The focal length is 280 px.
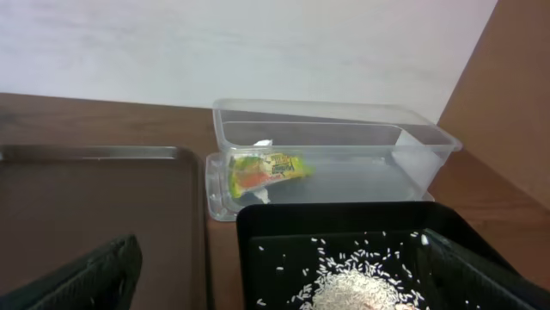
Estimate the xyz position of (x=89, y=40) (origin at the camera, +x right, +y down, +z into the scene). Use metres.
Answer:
(-0.336, -0.207, 0.508)

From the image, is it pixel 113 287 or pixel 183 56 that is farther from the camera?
pixel 183 56

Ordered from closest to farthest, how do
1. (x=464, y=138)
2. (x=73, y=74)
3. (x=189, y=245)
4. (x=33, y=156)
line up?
(x=189, y=245), (x=33, y=156), (x=73, y=74), (x=464, y=138)

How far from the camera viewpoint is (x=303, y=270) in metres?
0.28

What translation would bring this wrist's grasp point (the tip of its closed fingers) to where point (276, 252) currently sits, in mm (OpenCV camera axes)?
(4, 71, 204)

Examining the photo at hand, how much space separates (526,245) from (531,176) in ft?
0.62

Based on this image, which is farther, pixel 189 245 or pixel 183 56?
pixel 183 56

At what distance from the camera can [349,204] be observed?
32.3cm

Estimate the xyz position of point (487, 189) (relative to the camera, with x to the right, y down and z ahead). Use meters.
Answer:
(0.377, 0.062, 0.483)

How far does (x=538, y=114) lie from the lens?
48.6 cm

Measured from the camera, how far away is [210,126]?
533mm

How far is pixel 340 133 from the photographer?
46.2 cm

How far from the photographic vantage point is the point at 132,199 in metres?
0.34

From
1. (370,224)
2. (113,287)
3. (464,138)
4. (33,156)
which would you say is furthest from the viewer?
(464,138)

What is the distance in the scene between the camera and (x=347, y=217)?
1.078 feet

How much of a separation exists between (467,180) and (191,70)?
562 mm

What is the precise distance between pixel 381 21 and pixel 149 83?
0.48 metres

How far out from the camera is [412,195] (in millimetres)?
406

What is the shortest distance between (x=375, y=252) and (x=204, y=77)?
1.470 ft

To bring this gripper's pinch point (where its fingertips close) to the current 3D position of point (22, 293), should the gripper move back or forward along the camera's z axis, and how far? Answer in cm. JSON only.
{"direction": "back", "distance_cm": 3.6}

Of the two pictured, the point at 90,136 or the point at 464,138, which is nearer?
the point at 90,136

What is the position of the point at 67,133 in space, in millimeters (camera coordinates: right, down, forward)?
(-329, -32, 443)

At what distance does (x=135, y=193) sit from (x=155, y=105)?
286mm

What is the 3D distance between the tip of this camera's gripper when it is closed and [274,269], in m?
0.20

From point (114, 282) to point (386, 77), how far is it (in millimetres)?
647

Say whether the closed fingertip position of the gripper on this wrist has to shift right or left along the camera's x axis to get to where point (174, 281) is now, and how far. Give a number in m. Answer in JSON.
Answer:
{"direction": "left", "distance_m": 0.089}

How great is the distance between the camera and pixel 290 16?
0.53 m
